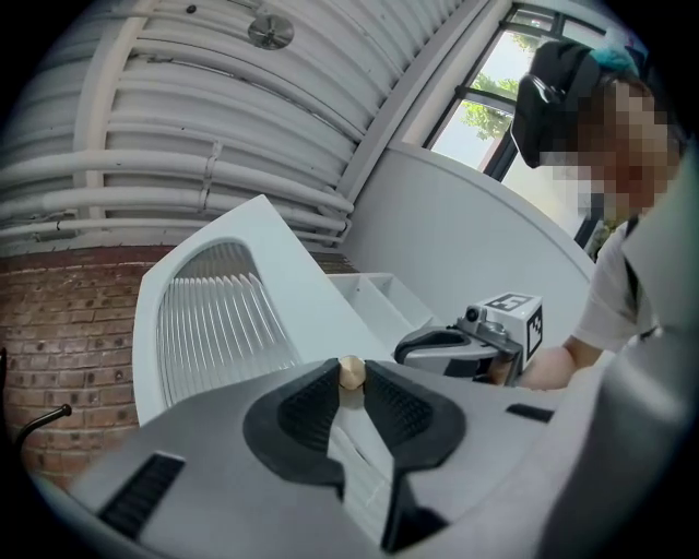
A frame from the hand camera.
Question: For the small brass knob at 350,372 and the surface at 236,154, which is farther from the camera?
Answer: surface at 236,154

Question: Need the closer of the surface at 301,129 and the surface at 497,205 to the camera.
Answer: surface at 497,205

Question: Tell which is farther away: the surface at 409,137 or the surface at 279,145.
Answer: surface at 409,137

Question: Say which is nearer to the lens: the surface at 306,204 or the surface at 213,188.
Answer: surface at 213,188

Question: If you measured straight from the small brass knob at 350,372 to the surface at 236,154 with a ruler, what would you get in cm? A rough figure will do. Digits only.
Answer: 136

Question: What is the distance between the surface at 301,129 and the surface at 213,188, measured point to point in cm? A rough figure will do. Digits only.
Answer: 75

